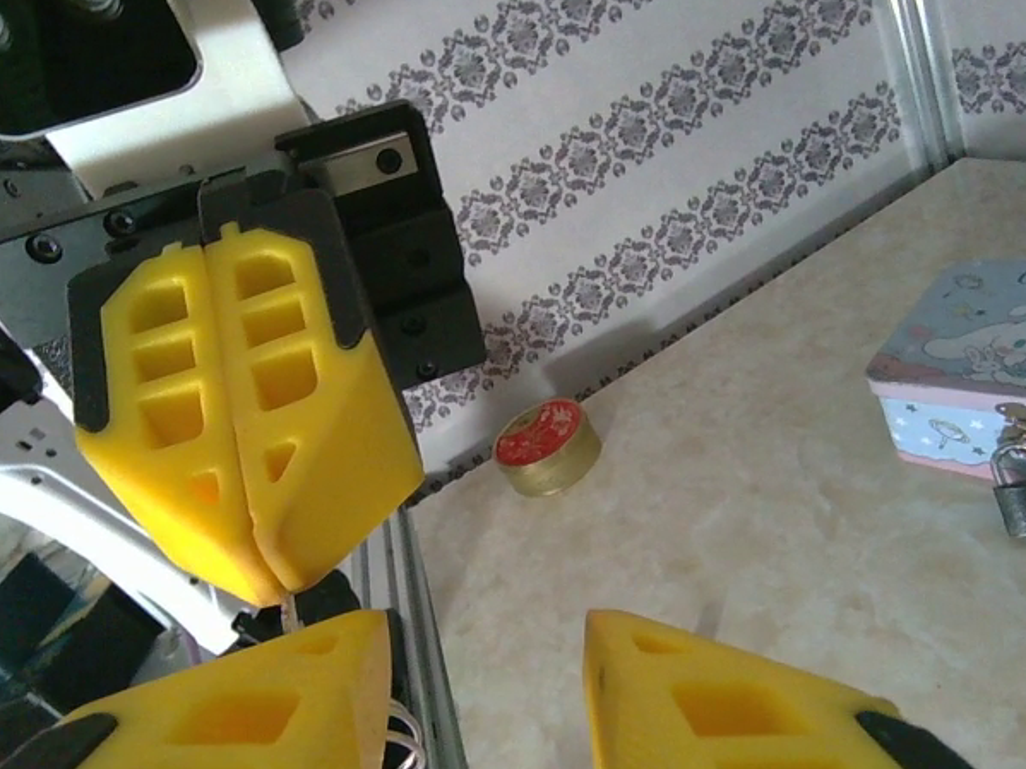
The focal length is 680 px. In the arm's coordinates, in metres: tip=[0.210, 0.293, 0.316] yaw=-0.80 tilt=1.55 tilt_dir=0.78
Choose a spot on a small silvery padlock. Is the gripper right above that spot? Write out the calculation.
Small silvery padlock: pixel (1014, 485)
Spot straight below the gripper: below the image
Offset right in the image ~ 0.192 m
Offset up in the image ~ 0.238 m
Image right, in the arm's axes = (cos(yaw), sin(yaw)) = (cos(-0.80), sin(-0.80)) = (0.697, -0.717)
Image up, in the arm's axes = (-sin(yaw), cos(yaw)) = (0.717, 0.697)
Move = offset right * image right + offset up * image up = 0.192 * (0.697, -0.717) + 0.238 * (0.717, 0.697) = (0.304, 0.028) m
New position = tip + move = (0.210, 0.293) + (0.304, 0.028) = (0.514, 0.321) m
Distance to move = sqrt(0.304**2 + 0.028**2) = 0.305 m
Lined up (within 0.02 m)? 0.305 >= 0.02, so no
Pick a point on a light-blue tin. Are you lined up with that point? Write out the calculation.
Light-blue tin: pixel (963, 374)
Spot straight below the gripper: below the image
Offset right in the image ~ 0.201 m
Offset up in the image ~ 0.282 m
Image right, in the arm's axes = (cos(yaw), sin(yaw)) = (cos(-0.80), sin(-0.80)) = (0.697, -0.717)
Image up, in the arm's axes = (-sin(yaw), cos(yaw)) = (0.717, 0.697)
Move = offset right * image right + offset up * image up = 0.201 * (0.697, -0.717) + 0.282 * (0.717, 0.697) = (0.342, 0.052) m
New position = tip + move = (0.210, 0.293) + (0.342, 0.052) = (0.552, 0.345) m
Distance to move = sqrt(0.342**2 + 0.052**2) = 0.346 m
Lined up (within 0.02 m)? 0.346 >= 0.02, so no
